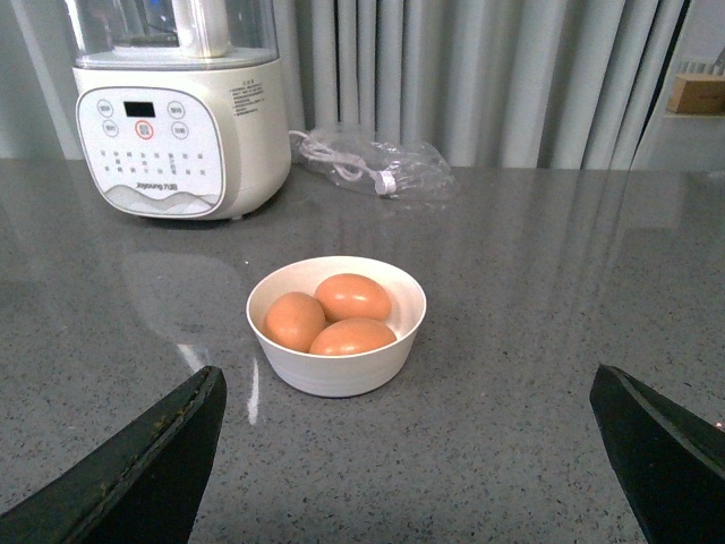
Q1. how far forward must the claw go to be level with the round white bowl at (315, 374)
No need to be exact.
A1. 13 centimetres

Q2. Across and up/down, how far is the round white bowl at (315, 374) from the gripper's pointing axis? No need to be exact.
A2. left by 4 centimetres, then down by 11 centimetres

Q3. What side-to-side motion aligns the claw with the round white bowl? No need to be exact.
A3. left by 4 centimetres

